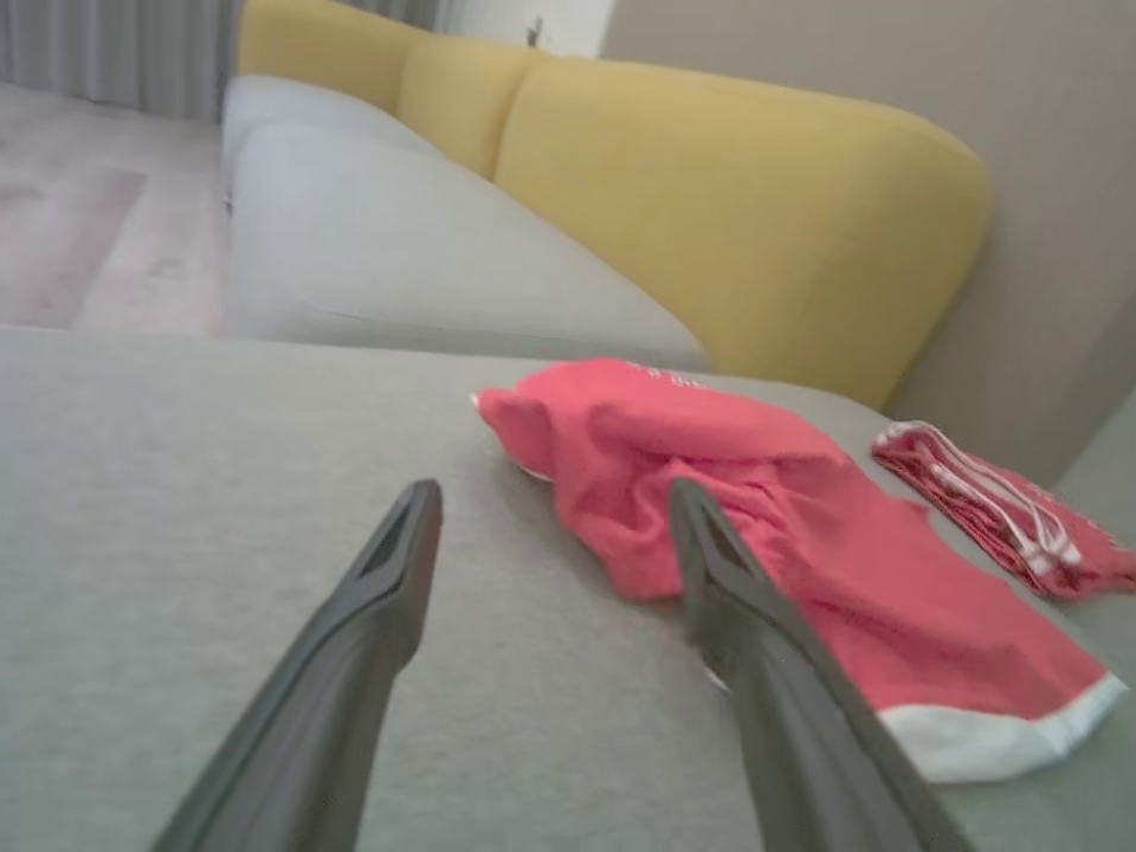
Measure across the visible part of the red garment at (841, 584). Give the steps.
True size ≈ 30.9 cm
Endpoints: (515, 389), (1088, 733)
Size in pixels = sqrt((1088 - 515)^2 + (733 - 389)^2) = 668 px
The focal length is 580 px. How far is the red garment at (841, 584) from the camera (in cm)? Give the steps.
Distance from the camera = focal length * true size / size in pixels = 580 * 30.9 / 668 = 26.8 cm
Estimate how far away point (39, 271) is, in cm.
110.9
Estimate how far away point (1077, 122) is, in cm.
70.7
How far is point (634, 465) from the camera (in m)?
0.24
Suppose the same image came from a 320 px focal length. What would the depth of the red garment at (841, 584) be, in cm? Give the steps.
Distance from the camera = focal length * true size / size in pixels = 320 * 30.9 / 668 = 14.8 cm
